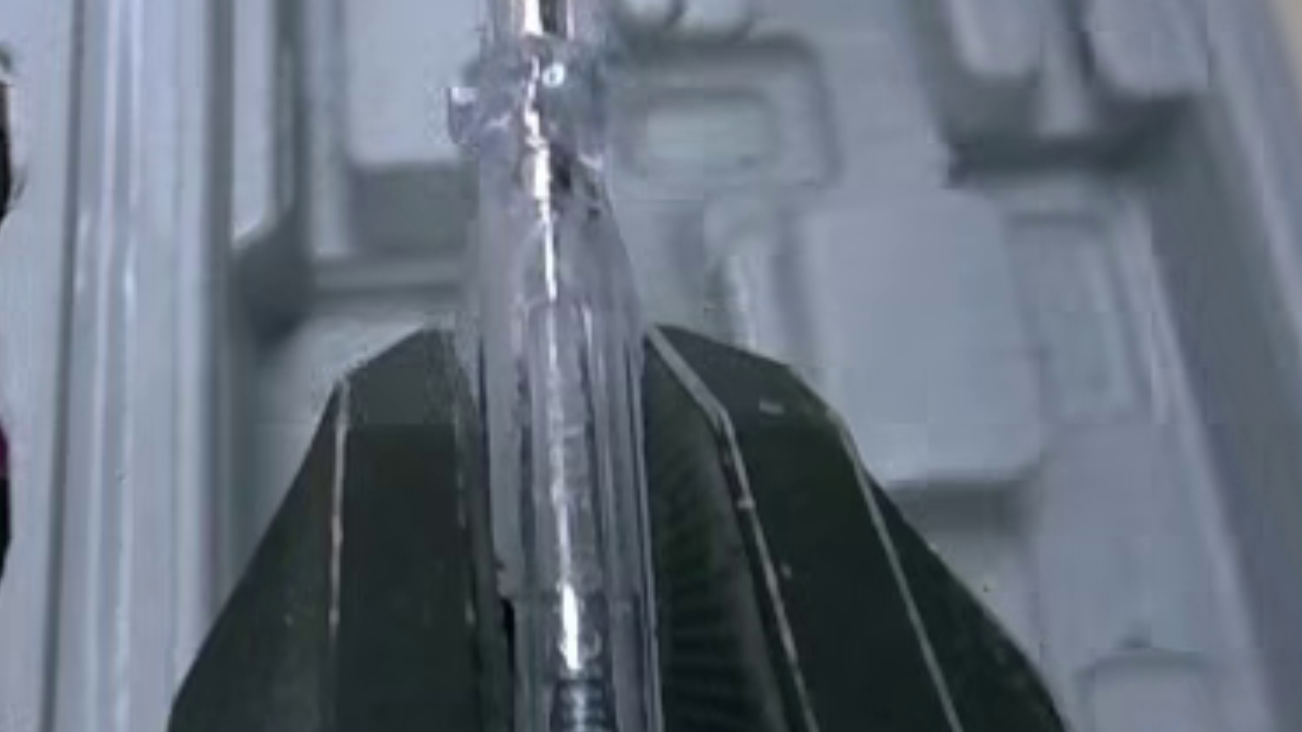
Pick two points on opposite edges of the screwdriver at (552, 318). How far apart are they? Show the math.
True size ≈ 1.3 cm
Endpoints: (467, 324), (638, 312)
Size in the image = √((638 − 467)² + (324 − 312)²) = 171 px
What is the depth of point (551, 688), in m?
0.081
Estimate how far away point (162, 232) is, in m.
0.130
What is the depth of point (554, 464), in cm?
8.8
